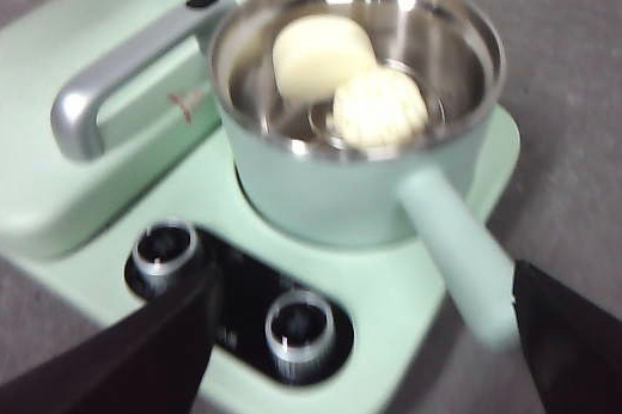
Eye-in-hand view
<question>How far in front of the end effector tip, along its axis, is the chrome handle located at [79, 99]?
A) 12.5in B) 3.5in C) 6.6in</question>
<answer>C</answer>
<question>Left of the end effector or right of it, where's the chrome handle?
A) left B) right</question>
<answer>A</answer>
